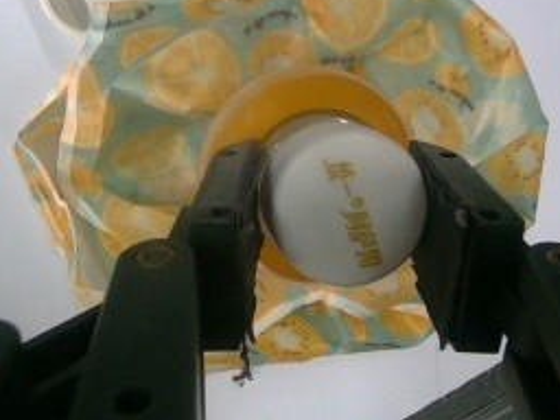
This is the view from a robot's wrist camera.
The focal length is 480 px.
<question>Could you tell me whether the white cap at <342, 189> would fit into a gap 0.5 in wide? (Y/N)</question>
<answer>N.</answer>
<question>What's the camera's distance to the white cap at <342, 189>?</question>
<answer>Approx. 89 mm.</answer>
